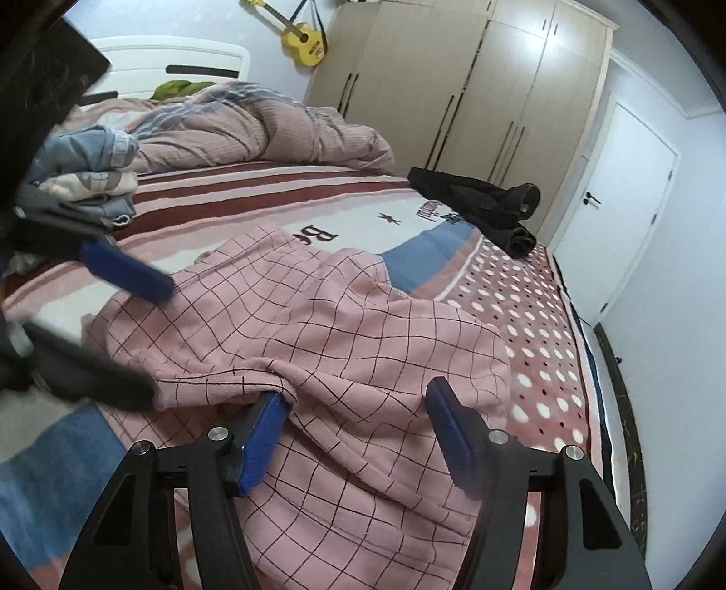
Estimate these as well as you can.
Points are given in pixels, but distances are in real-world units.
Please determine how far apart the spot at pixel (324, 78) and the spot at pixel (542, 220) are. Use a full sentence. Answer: From the spot at pixel (324, 78) to the spot at pixel (542, 220) it is 200.9cm.
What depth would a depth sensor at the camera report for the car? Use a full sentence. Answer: I can't tell, because I don't see any car.
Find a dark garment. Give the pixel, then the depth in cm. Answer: (486, 204), 72.8cm
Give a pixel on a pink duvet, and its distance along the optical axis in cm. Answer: (254, 131), 69.9cm
